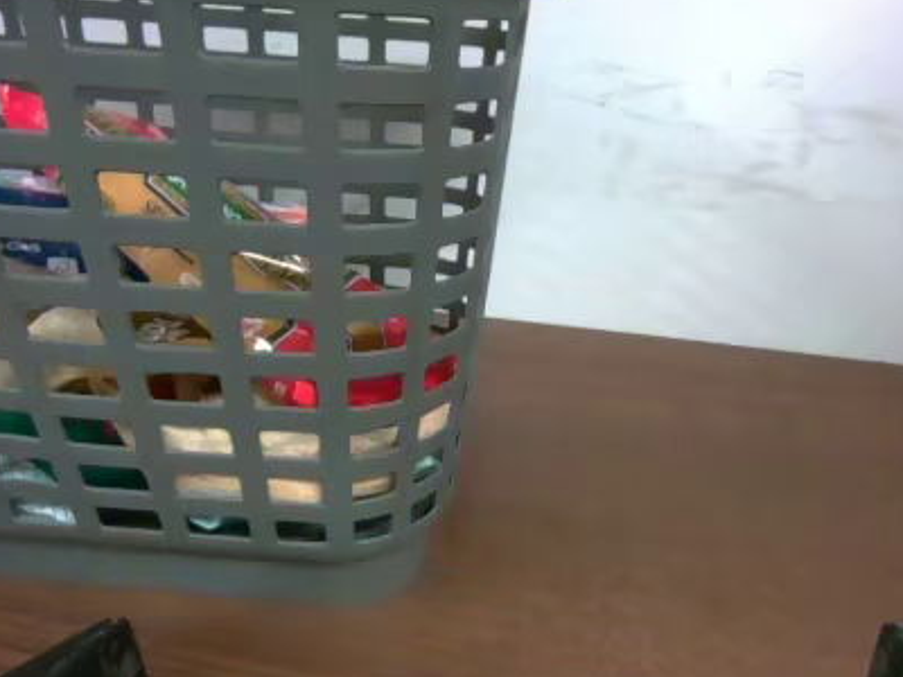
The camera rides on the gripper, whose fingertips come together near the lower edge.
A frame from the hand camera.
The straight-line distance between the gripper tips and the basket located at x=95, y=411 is 225 millimeters.
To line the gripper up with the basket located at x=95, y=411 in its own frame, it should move 149 millimeters to the left and 45 millimeters down.
